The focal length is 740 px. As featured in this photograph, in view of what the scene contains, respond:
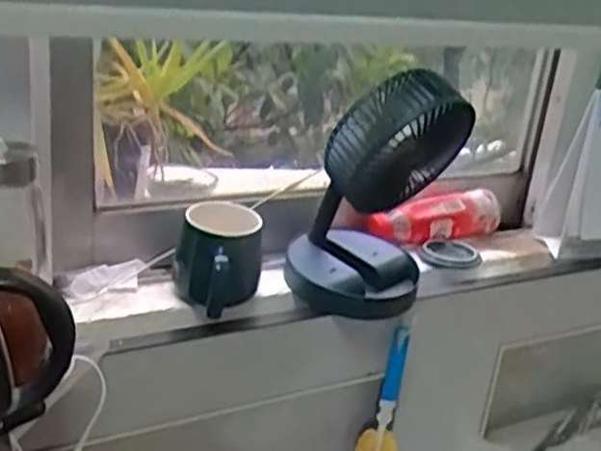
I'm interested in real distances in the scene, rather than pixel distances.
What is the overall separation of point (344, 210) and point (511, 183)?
0.34 m

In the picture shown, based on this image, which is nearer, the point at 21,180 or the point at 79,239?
the point at 21,180

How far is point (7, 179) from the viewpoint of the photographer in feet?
1.77

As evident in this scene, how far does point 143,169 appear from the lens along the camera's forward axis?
4.199ft

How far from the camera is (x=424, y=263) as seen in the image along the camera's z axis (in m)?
1.01

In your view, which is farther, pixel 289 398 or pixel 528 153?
pixel 528 153

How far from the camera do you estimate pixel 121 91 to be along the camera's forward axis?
47.04 inches

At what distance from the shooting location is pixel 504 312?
1.04 m

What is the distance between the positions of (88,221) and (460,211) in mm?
531

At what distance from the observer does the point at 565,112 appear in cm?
114.2

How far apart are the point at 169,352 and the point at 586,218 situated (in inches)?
25.74

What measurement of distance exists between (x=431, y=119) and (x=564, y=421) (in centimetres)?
63.0

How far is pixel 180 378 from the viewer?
30.31 inches

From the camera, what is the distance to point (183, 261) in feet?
2.66

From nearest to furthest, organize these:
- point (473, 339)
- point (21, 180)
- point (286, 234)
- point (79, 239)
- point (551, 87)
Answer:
point (21, 180) < point (79, 239) < point (286, 234) < point (473, 339) < point (551, 87)

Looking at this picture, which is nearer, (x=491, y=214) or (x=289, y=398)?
(x=289, y=398)

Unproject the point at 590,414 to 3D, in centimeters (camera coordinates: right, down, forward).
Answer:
(46.0, 30.0, 118.9)

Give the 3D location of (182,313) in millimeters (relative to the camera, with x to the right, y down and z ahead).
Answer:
(-126, 94, 782)

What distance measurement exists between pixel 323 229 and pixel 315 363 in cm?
17.6

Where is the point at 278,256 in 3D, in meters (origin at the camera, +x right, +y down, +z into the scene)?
(-0.027, 0.039, 0.929)

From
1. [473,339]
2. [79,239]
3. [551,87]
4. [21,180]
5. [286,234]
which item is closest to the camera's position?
[21,180]

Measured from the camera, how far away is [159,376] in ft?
2.47

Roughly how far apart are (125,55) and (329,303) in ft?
1.87
